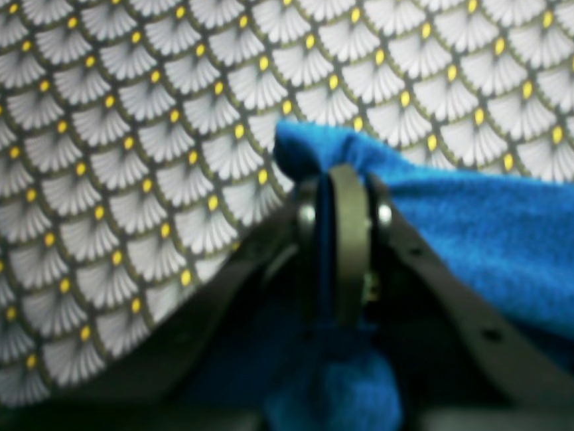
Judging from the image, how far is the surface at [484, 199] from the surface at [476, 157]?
They're about 4.0 centimeters apart.
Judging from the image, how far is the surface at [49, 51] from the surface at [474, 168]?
They're about 24.3 centimeters apart.
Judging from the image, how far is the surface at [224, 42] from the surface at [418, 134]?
They're about 11.7 centimeters apart.
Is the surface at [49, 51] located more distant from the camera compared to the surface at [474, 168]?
Yes.
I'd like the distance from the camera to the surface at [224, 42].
Somewhere near 20.3 centimeters.
